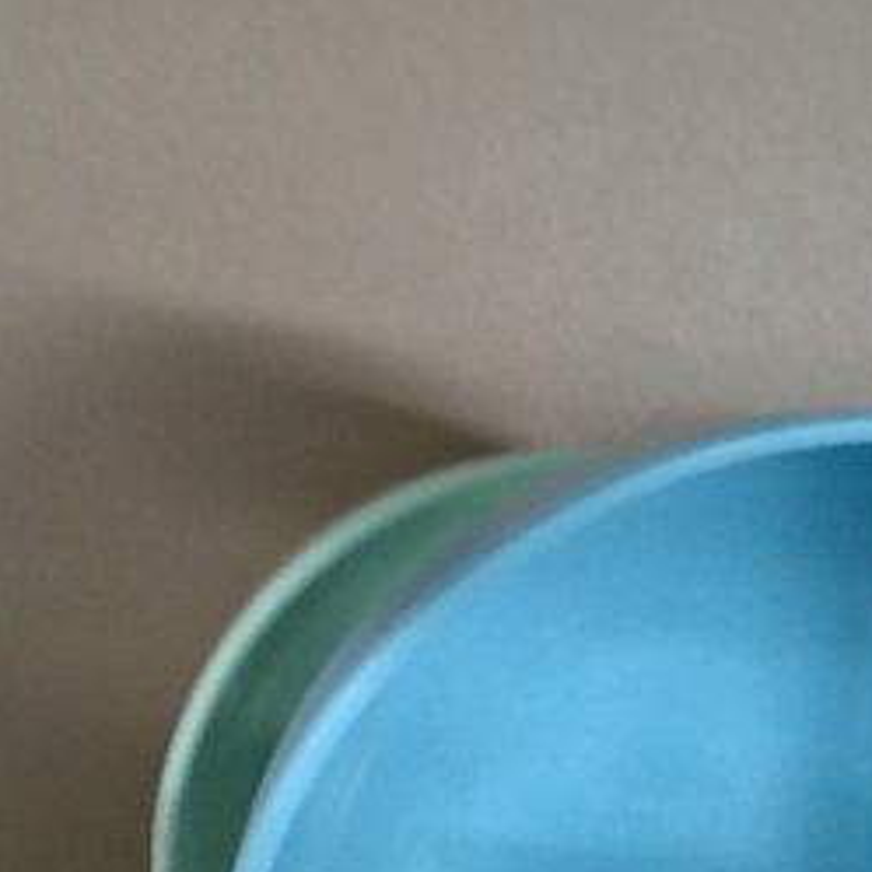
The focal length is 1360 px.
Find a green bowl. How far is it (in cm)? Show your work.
Location: (285, 635)
Endpoints: (150, 841), (487, 461)
Span in the image = √((487 - 150)² + (841 - 461)²) = 508 px
True span ≈ 8.2 cm
Distance = focal length · true span / span in the image = 1360 · 8.2 / 508 = 22.0 cm
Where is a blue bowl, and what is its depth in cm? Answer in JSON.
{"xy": [870, 796], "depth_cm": 18.7}
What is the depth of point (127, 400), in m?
0.252
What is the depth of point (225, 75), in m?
0.243
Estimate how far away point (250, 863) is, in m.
0.136
